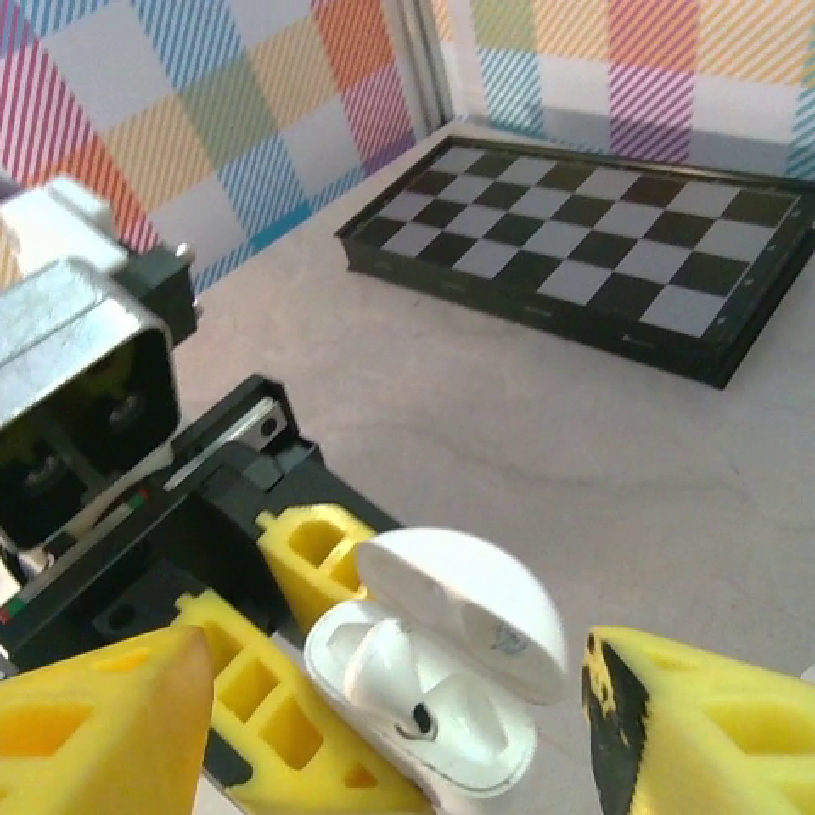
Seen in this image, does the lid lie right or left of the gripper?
Right.
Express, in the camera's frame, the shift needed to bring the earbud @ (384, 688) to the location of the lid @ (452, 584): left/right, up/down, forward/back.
Right by 12 mm, up by 17 mm, forward by 6 mm.
